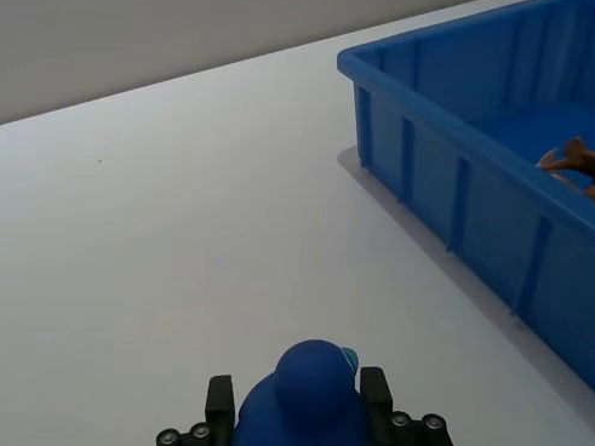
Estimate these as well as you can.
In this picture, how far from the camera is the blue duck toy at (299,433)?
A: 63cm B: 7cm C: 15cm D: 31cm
C
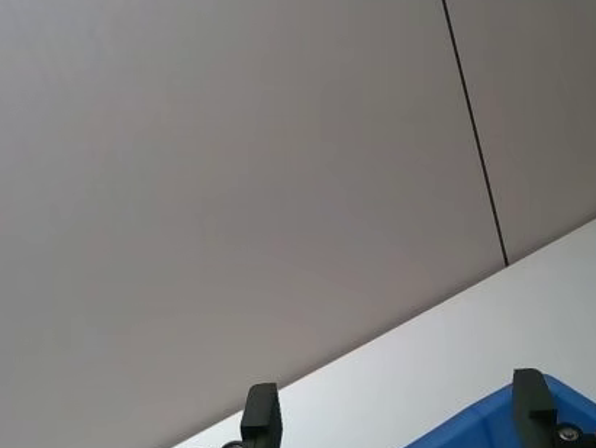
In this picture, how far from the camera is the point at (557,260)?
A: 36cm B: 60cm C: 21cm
B
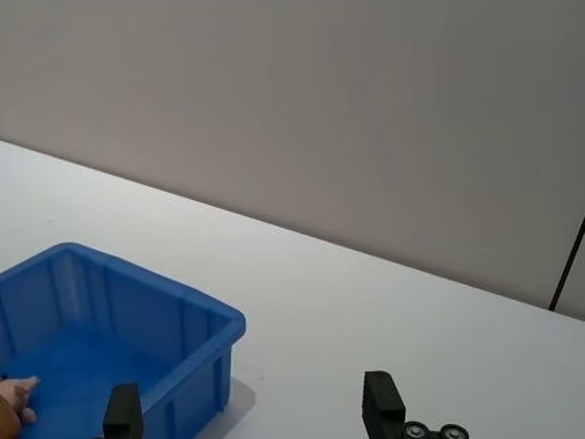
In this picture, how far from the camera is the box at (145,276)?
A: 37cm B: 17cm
A
